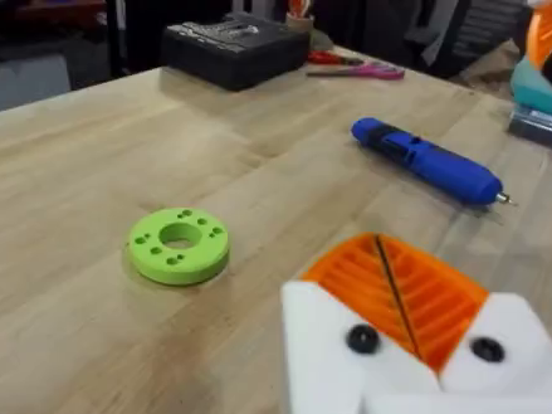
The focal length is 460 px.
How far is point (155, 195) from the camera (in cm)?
48.3
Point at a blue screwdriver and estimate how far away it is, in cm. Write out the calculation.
Pixel: (425, 160)
Edges: (352, 124), (505, 201)
Size in pixels = sqrt((505 - 352)^2 + (201 - 124)^2) = 171 px
Physical size ≈ 21.2 cm
Distance = focal length * physical size / size in pixels = 460 * 21.2 / 171 = 57.0 cm
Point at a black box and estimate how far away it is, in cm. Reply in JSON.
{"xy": [233, 52], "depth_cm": 70.0}
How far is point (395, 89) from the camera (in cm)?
82.6
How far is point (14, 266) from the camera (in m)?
0.38
